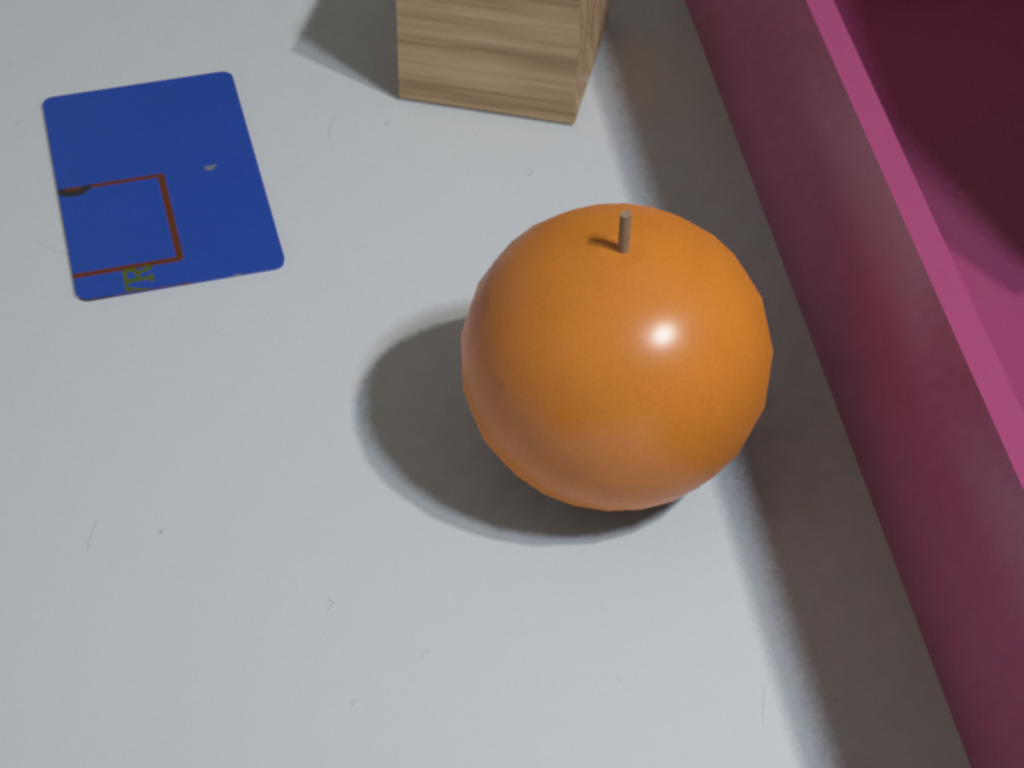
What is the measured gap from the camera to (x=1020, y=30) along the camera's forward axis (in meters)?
0.60

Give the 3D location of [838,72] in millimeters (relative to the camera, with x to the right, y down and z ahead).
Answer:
(75, -71, 463)

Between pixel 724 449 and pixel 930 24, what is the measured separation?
8.38 inches

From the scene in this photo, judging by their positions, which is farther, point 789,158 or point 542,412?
point 789,158

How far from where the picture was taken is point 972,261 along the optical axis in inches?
20.72

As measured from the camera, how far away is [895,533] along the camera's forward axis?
17.97 inches

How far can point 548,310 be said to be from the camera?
0.43 meters

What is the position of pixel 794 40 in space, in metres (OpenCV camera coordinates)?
(0.069, -0.084, 0.496)

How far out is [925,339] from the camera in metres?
0.42

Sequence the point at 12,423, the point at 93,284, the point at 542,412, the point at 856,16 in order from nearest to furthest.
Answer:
1. the point at 542,412
2. the point at 12,423
3. the point at 93,284
4. the point at 856,16

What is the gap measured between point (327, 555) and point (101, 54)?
0.20 meters

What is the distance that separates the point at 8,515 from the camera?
466mm

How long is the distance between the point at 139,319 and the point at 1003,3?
0.28 meters

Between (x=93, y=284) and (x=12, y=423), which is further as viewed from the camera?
(x=93, y=284)

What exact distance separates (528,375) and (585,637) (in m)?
0.06

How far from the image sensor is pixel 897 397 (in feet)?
1.46

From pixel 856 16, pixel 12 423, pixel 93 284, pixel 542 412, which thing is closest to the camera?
pixel 542 412

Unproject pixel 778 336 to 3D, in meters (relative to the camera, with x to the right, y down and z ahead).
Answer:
(0.067, -0.012, 0.510)

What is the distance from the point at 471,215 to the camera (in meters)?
0.54

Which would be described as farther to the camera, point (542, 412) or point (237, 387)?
point (237, 387)

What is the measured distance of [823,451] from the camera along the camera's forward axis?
1.585ft

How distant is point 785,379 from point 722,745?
110mm

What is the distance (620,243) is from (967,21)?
0.22 meters
